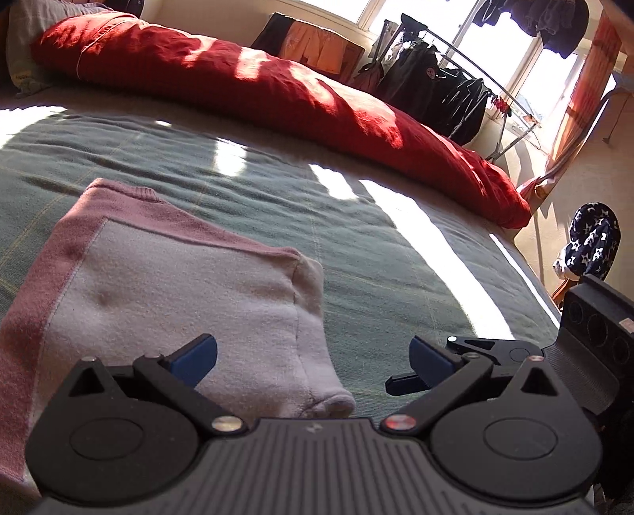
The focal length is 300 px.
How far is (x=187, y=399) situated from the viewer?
6.9 centimetres

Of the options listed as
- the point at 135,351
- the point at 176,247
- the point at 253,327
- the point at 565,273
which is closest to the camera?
the point at 135,351

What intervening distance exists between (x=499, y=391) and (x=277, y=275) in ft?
0.620

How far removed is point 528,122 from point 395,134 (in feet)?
6.664

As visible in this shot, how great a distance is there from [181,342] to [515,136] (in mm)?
2835

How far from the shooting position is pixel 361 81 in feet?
5.610

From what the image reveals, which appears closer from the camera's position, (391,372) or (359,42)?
(391,372)

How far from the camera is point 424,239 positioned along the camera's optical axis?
0.535m

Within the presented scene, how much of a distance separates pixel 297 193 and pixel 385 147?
0.376 meters

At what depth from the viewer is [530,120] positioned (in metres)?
1.683

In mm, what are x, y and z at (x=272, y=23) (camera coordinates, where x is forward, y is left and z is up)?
(1274, 241, 1416)

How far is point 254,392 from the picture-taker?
15.3 cm

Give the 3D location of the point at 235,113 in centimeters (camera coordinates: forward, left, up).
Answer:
(58.2, 17.6, 34.5)

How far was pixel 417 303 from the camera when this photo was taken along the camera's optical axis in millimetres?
365

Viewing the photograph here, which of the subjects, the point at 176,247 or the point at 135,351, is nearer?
the point at 135,351

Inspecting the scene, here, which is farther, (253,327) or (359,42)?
(359,42)

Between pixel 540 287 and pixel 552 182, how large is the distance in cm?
146.6

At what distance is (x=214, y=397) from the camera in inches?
5.64

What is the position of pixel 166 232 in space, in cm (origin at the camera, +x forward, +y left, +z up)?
(22.0, 12.1, 2.8)

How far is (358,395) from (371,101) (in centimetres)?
88.6

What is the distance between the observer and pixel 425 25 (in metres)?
1.239

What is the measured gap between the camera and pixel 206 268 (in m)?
0.212

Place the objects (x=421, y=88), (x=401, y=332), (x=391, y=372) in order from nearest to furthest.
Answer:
(x=391, y=372) → (x=401, y=332) → (x=421, y=88)
